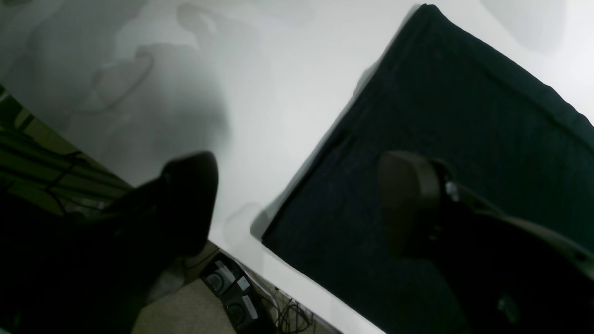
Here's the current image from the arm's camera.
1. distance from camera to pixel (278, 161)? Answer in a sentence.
Measured from the camera, pixel (278, 161) is 0.242 metres away.
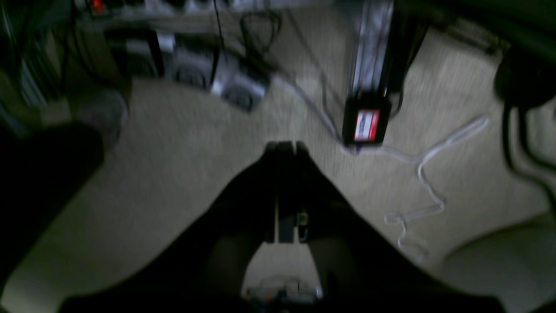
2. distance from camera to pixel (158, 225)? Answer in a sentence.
Measured from the camera, pixel (158, 225) is 0.932 metres away.
